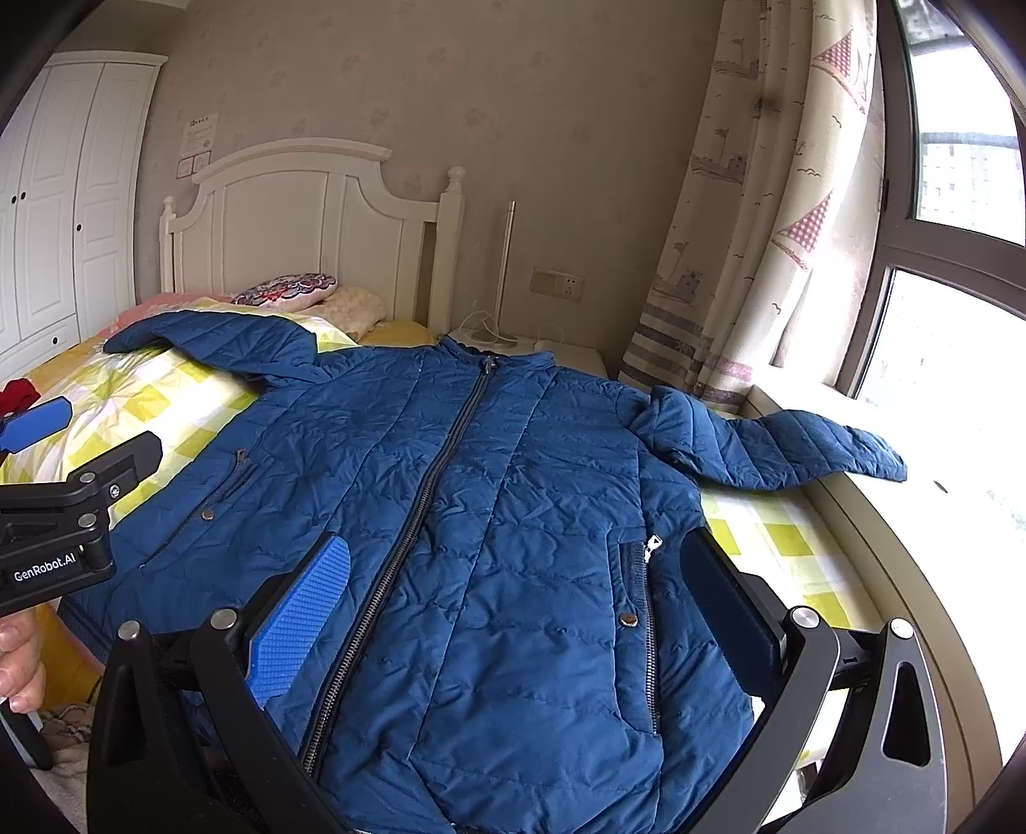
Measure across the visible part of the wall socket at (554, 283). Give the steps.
Physical span ≈ 16.6 cm
Edges: (532, 278), (582, 290)
Span in pixels = sqrt((582 - 532)^2 + (290 - 278)^2) = 51 px
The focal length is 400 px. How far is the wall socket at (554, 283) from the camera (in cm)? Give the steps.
Depth = focal length * physical span / span in pixels = 400 * 16.6 / 51 = 130.2 cm
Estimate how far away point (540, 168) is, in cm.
105.3
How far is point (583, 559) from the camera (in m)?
0.277
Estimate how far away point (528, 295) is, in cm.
124.0
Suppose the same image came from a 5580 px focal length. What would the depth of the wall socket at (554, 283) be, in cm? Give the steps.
Depth = focal length * physical span / span in pixels = 5580 * 16.6 / 51 = 1816.2 cm
